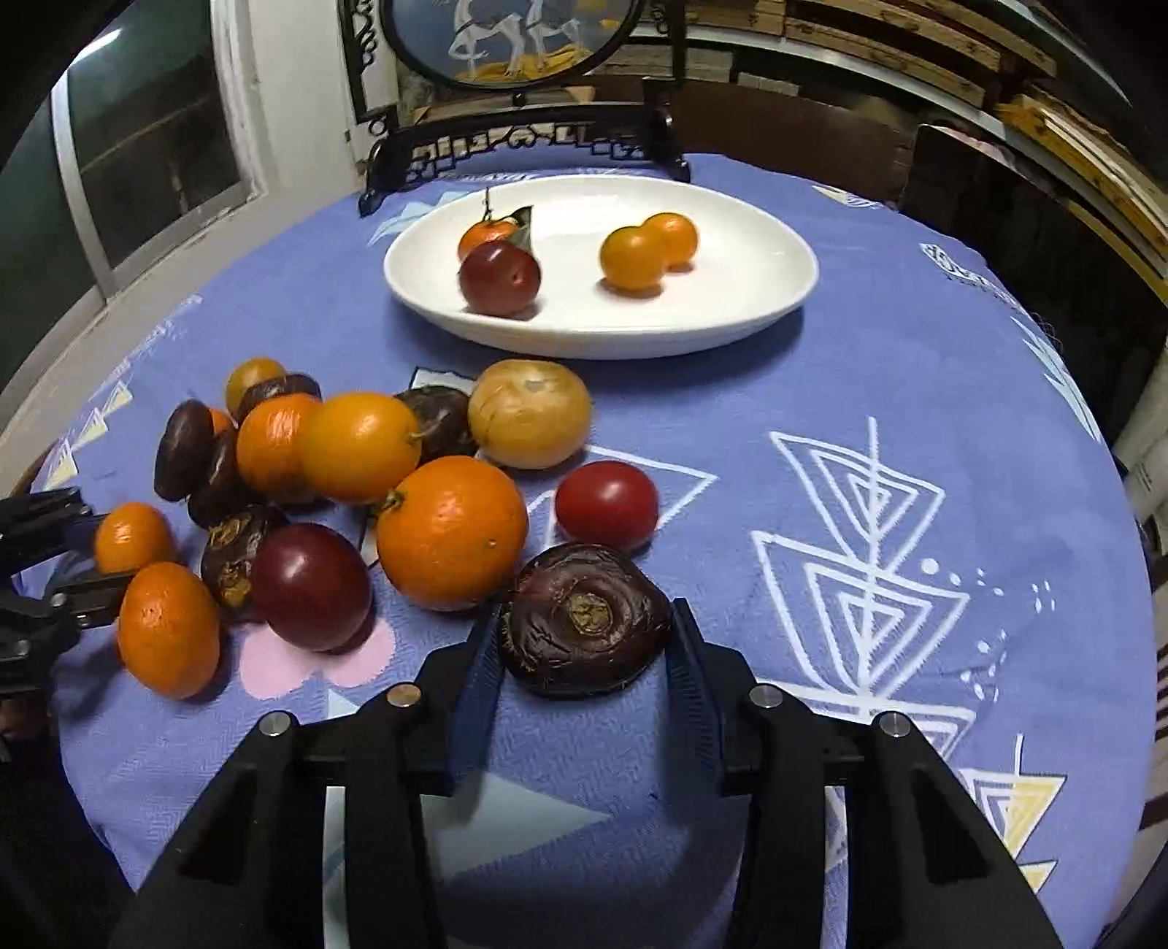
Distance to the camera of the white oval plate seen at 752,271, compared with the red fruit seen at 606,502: farther.
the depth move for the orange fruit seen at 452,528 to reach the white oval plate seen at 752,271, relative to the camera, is farther
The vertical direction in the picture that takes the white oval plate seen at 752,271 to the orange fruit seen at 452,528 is down.
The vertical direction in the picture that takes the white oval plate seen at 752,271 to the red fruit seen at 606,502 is down.
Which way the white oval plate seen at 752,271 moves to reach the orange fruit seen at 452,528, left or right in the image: left.
